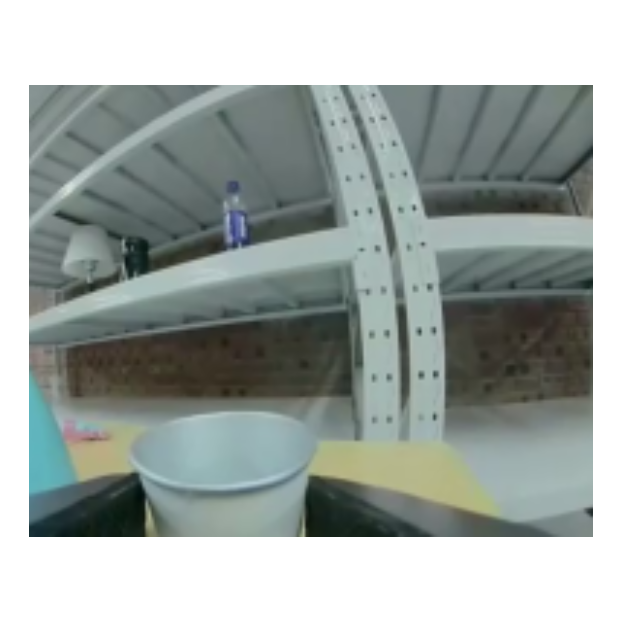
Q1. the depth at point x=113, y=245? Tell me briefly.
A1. Around 93.0 cm.

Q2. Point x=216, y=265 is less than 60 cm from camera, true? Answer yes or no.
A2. yes

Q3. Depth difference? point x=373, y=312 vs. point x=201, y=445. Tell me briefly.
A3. Point x=373, y=312 is 27.5 cm farther back.

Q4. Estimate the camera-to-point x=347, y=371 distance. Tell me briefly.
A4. Somewhere near 98.9 cm.

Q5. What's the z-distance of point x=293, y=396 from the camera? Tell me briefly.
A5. Somewhere near 99.6 cm.

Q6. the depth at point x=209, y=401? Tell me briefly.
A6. Approximately 96.7 cm.

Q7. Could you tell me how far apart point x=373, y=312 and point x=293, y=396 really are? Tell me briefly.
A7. 73.0 cm or so.

